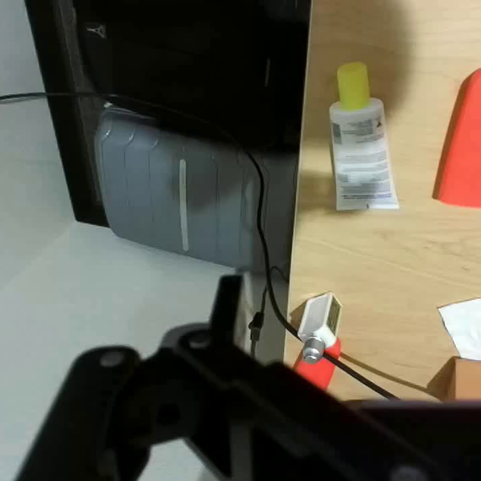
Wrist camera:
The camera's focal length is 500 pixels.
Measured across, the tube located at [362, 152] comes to 4.2cm.
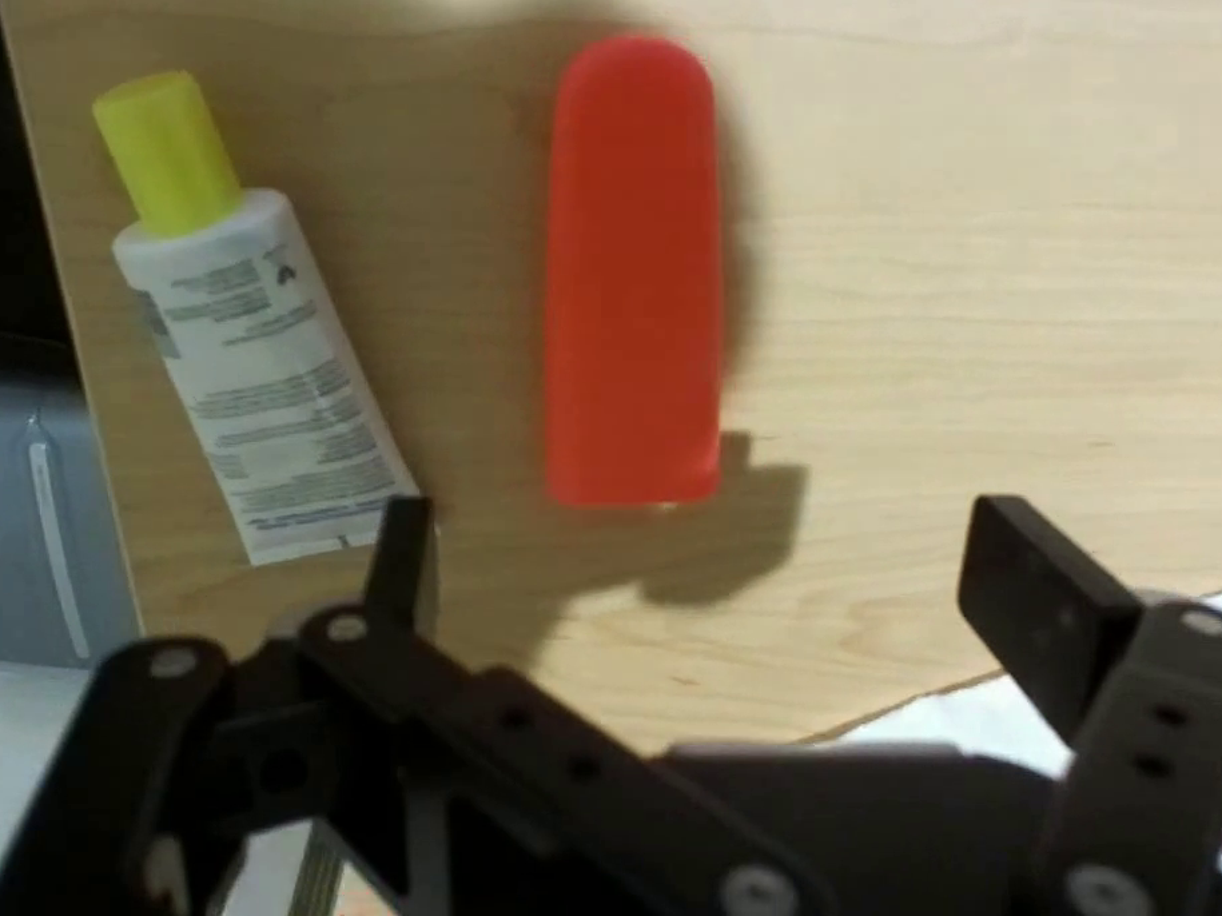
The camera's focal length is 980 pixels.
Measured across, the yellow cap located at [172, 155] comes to 2.1cm.
